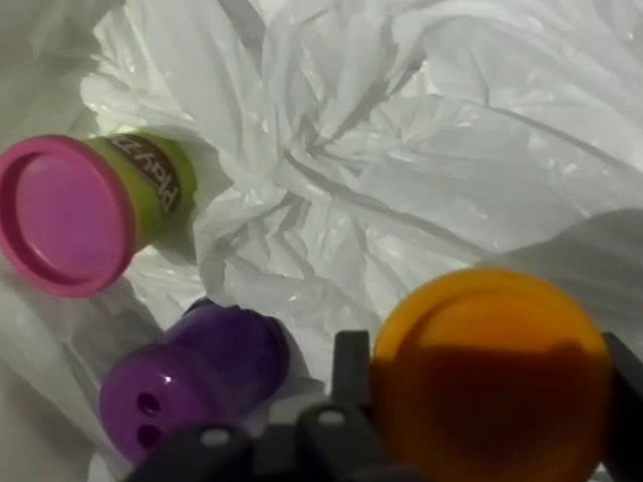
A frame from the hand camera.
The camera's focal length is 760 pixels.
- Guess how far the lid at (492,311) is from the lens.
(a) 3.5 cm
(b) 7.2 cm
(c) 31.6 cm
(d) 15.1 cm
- d
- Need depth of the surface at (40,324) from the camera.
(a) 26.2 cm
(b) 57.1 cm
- a
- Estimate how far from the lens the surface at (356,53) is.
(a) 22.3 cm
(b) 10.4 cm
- a
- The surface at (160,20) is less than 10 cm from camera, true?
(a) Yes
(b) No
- b
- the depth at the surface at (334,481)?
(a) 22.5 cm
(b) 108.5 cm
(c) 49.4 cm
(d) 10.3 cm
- d
